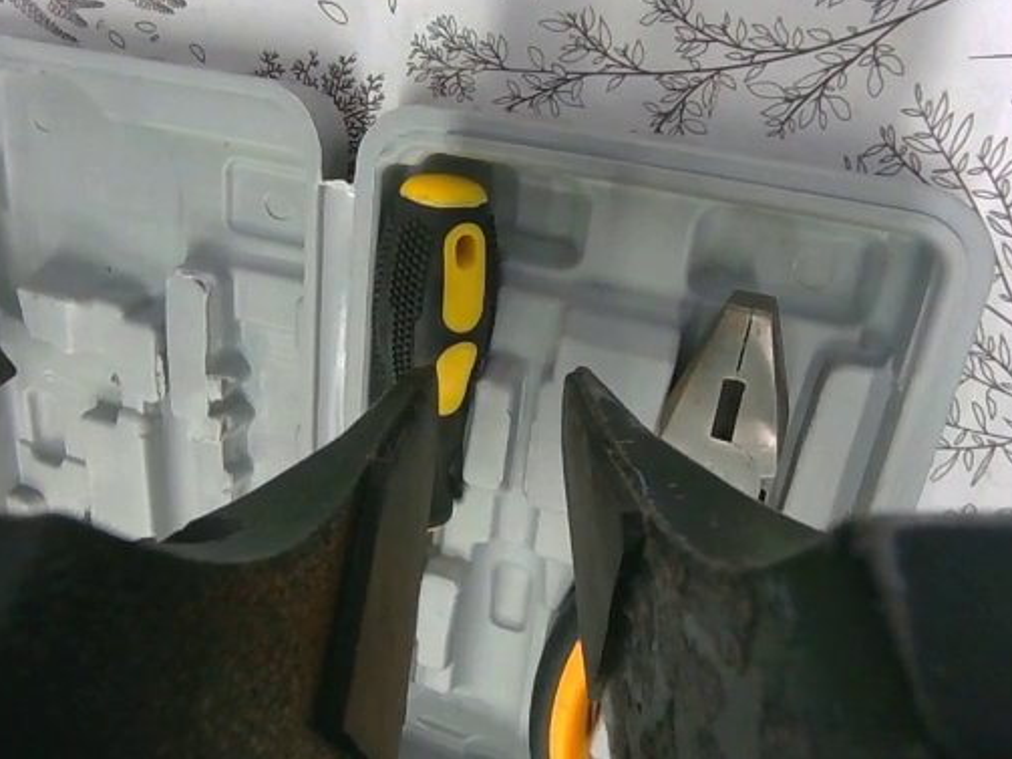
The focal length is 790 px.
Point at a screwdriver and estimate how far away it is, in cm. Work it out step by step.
Pixel: (439, 254)
Edges: (373, 343), (487, 352)
Size in pixels = √((487 - 373)² + (352 - 343)²) = 114 px
Actual size ≈ 2.5 cm
Distance from the camera = focal length × actual size / size in pixels = 790 × 2.5 / 114 = 17.3 cm
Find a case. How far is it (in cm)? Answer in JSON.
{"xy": [143, 224], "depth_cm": 21.3}
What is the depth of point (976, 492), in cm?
16.7
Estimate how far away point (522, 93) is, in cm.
17.2
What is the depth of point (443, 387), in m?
0.171
